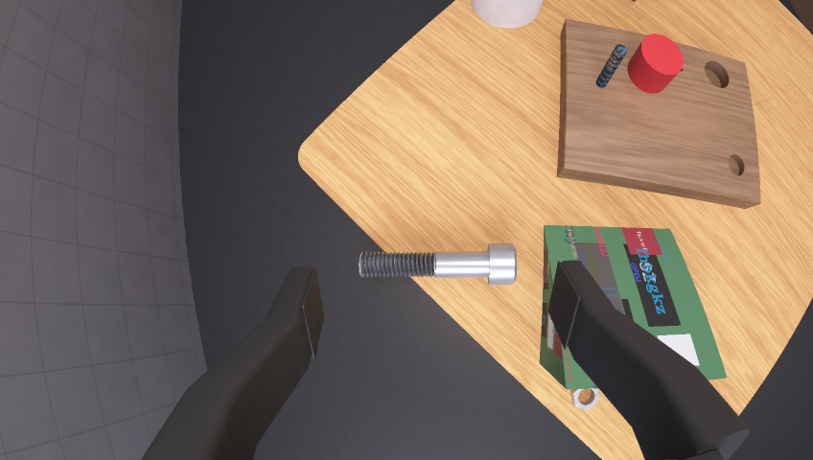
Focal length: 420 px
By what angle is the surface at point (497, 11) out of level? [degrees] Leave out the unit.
86
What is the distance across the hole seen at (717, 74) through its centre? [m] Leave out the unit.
0.022
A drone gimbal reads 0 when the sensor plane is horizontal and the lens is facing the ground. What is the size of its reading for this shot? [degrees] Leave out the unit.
11
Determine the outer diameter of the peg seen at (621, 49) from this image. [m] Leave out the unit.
0.007
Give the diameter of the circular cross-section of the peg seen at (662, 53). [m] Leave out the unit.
0.031
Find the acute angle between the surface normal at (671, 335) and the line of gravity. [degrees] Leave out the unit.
40
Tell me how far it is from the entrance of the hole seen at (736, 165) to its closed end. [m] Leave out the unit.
0.007
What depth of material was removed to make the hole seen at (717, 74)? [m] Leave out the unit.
0.012
